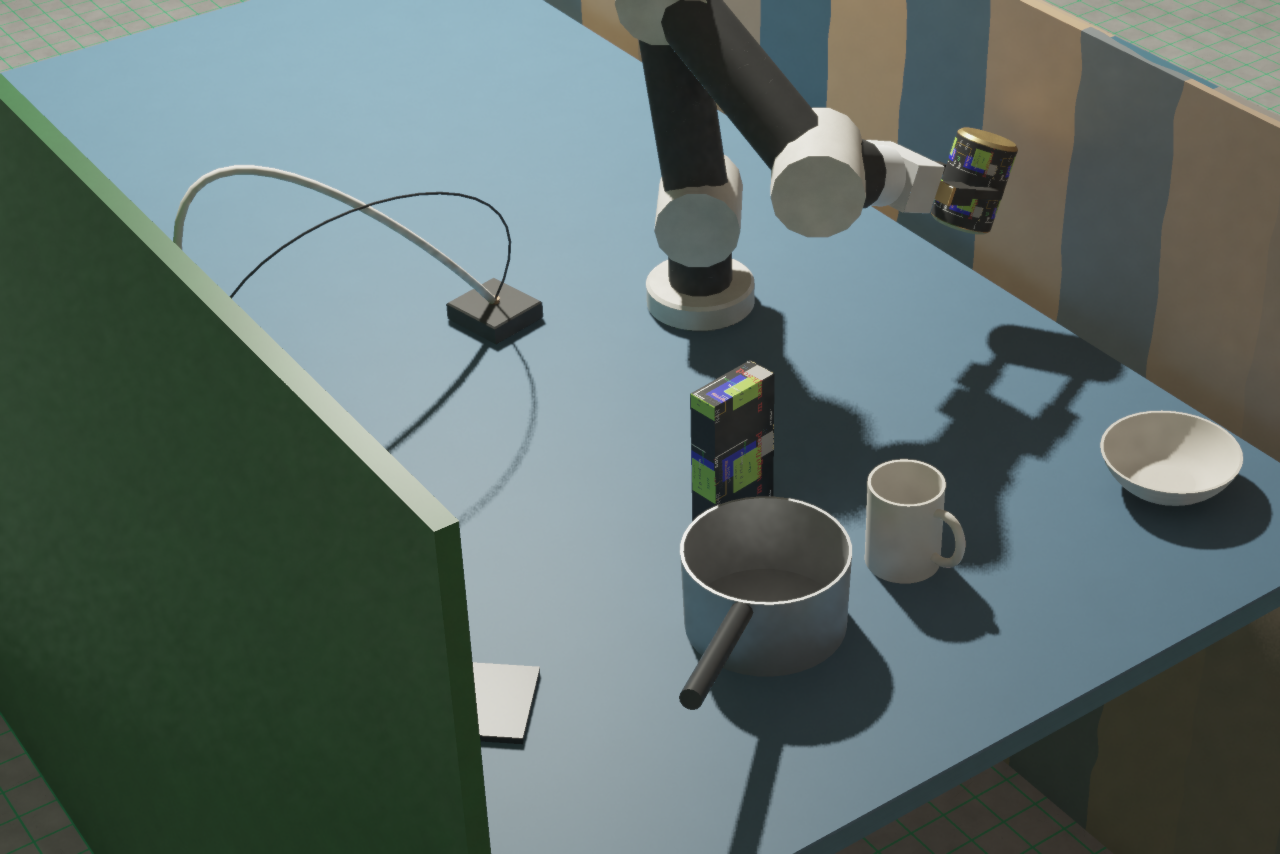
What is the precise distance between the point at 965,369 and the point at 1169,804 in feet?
2.292

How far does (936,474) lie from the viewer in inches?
88.58

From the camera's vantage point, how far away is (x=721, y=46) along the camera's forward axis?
7.865 ft

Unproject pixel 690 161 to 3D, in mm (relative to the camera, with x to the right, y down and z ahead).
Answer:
(59, -309, 2550)

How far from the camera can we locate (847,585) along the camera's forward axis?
215.4 centimetres

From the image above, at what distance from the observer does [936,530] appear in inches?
88.15

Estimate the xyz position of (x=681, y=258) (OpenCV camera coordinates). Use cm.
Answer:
(4.9, -20.1, 260.9)

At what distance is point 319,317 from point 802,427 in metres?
0.636

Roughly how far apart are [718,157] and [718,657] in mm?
767

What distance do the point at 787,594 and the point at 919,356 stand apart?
47.3 cm

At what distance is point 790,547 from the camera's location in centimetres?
225.9

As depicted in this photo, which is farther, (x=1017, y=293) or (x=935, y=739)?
(x=1017, y=293)

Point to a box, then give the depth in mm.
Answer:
[732,438], 2253 mm

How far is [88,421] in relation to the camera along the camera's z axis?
2.204 metres

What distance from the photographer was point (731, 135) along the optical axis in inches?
120.57

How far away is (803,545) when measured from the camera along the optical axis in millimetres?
2249

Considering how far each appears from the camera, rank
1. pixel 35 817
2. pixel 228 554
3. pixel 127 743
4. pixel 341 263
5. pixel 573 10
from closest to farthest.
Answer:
pixel 228 554 → pixel 127 743 → pixel 341 263 → pixel 35 817 → pixel 573 10

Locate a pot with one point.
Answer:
[762,569]

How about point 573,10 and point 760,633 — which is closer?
point 760,633
